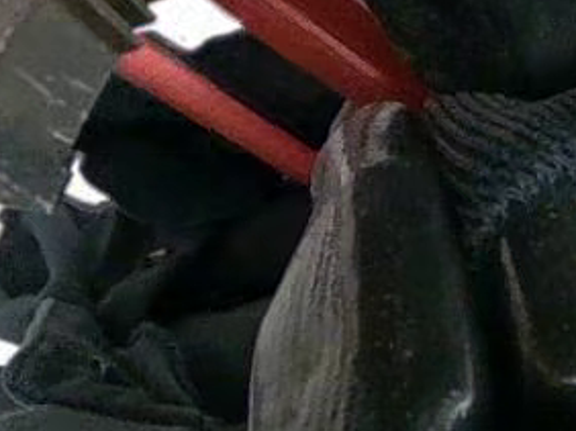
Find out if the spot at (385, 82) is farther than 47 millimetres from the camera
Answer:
Yes
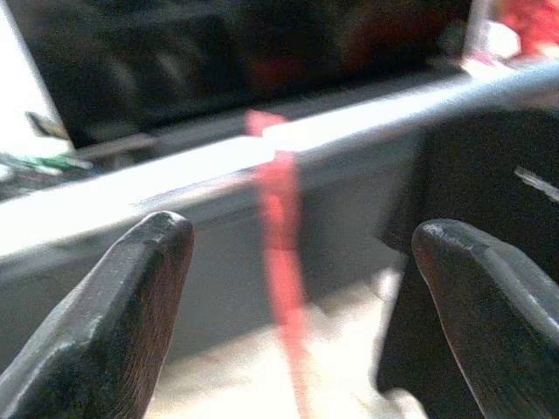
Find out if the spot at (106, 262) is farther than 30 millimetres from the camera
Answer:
Yes
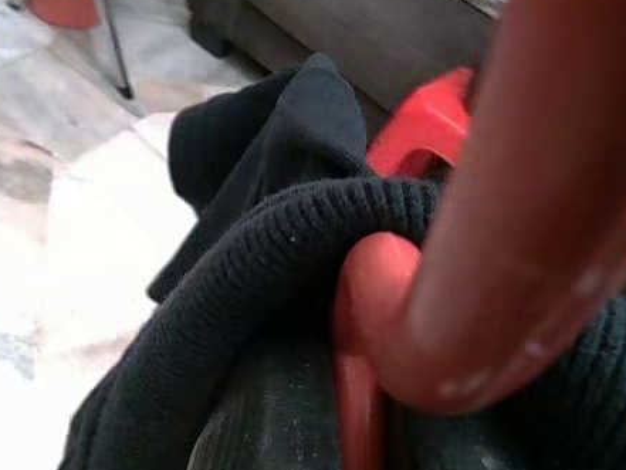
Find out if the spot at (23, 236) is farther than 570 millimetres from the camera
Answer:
Yes
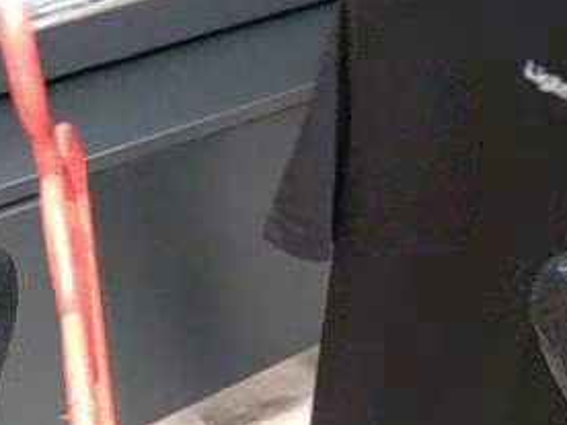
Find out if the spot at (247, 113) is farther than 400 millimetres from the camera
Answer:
Yes
